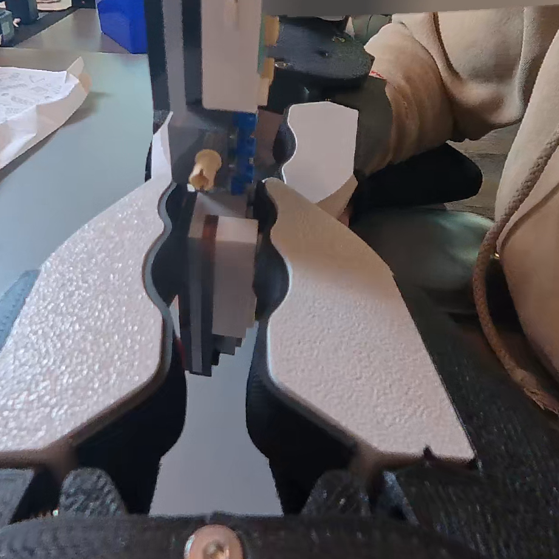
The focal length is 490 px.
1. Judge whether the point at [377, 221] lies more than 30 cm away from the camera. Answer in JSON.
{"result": true}
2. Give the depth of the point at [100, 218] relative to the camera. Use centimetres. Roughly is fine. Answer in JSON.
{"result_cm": 10}
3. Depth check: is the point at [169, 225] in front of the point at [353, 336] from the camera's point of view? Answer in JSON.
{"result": false}
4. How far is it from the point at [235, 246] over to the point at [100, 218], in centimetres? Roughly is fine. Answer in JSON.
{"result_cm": 3}
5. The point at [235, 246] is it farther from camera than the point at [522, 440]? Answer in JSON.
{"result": true}
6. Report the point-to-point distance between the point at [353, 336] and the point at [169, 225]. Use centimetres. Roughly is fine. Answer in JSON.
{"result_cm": 5}
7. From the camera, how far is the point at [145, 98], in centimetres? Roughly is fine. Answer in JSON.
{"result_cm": 53}
